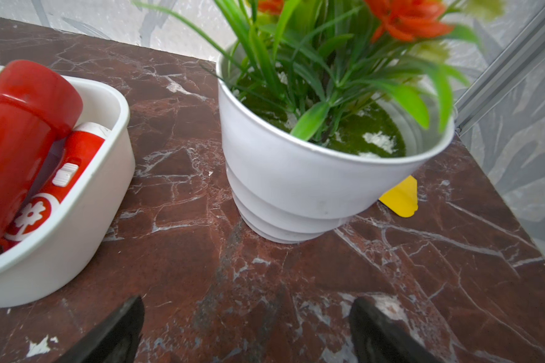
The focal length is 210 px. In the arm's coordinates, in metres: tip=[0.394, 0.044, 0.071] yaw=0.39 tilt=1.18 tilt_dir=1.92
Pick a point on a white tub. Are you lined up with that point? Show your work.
White tub: at (23, 275)
Spot straight below the gripper: (235, 330)
Gap right in the image: about -0.112 m
Gap up in the image: about 0.012 m
Image right, in the arm's axes = (cos(yaw), sin(yaw)) = (cos(0.39), sin(0.39)) = (0.925, 0.380)
Image up, in the arm's axes = (-sin(yaw), cos(yaw)) = (-0.380, 0.925)
Move = gap right * image right + gap up * image up = -0.112 * (0.925, 0.380) + 0.012 * (-0.380, 0.925) = (-0.108, -0.031) m
Goal = tip + move = (0.394, 0.044) + (-0.108, -0.031) = (0.286, 0.013) m
Distance to move = sqrt((-0.108)^2 + (-0.031)^2) = 0.112 m
Lined up (within 0.02 m)? 0.112 >= 0.02, so no
